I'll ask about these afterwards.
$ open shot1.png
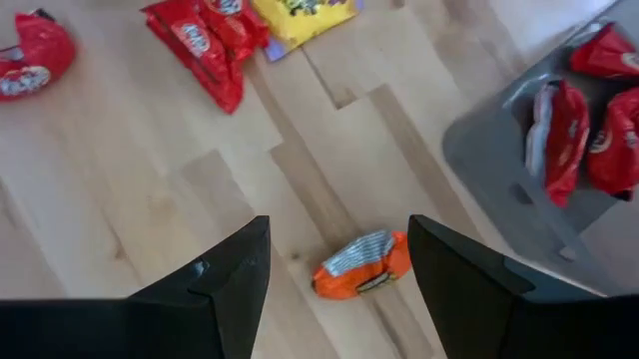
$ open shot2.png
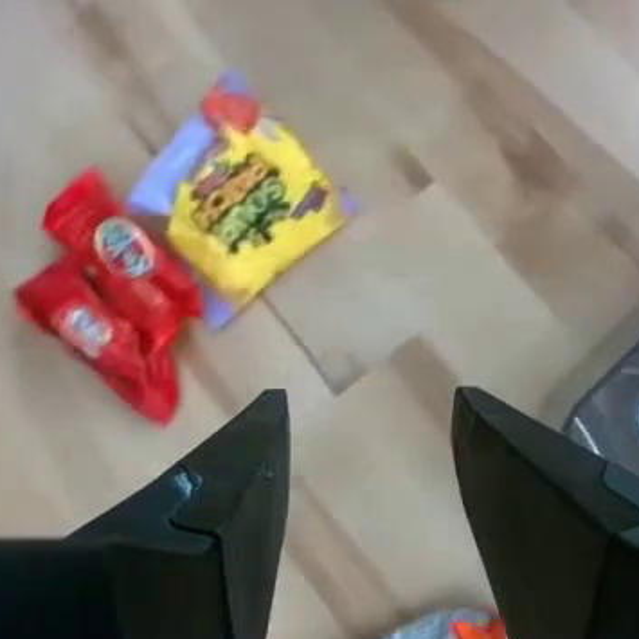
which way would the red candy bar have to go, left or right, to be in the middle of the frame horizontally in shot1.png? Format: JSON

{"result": "left"}

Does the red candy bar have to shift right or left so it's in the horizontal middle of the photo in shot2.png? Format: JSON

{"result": "right"}

